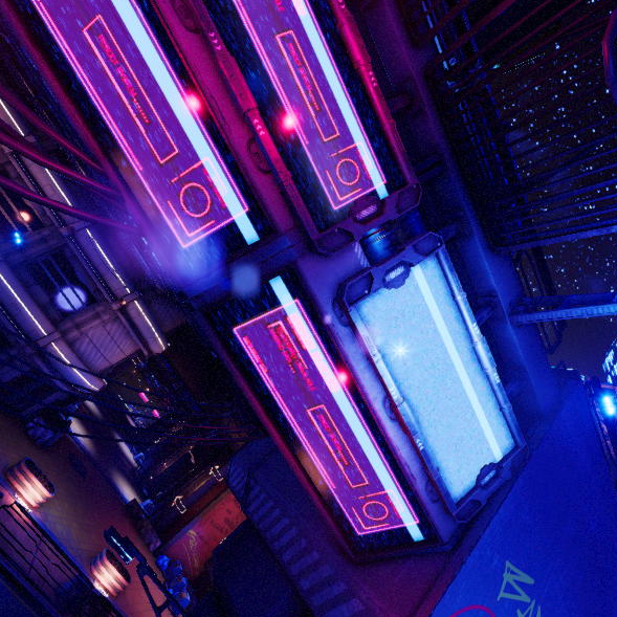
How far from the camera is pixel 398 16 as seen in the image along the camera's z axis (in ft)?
15.0

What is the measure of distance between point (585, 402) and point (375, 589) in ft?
17.2

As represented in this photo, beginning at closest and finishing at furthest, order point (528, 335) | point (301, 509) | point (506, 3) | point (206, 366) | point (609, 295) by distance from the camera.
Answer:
point (506, 3) → point (609, 295) → point (528, 335) → point (301, 509) → point (206, 366)

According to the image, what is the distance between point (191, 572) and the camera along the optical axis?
91.7 feet

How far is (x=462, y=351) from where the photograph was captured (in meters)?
4.54

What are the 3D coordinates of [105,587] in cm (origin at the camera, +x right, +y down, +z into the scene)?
(-1036, 1422, 1706)

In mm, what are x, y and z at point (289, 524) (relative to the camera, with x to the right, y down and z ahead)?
(-393, 4544, 7031)

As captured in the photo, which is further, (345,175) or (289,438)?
(289,438)

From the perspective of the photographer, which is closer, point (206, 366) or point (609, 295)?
point (609, 295)

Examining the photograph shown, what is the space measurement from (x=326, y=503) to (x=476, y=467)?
2267 mm

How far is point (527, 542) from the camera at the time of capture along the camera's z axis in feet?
17.7

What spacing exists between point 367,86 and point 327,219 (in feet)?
5.16

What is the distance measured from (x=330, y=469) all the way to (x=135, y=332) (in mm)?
20003

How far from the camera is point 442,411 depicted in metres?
4.47

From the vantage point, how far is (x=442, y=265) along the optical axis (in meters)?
4.29

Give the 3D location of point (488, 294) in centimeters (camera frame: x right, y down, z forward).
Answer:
(301, -23, 558)

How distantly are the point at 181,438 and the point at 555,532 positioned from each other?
6606 millimetres

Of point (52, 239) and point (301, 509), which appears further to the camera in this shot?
point (52, 239)

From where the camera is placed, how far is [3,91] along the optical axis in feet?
12.0

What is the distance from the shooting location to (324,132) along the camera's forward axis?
3684 millimetres

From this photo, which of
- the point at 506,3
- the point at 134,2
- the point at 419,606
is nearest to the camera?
the point at 134,2

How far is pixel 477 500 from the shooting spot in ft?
15.3

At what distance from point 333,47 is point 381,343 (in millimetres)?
3346
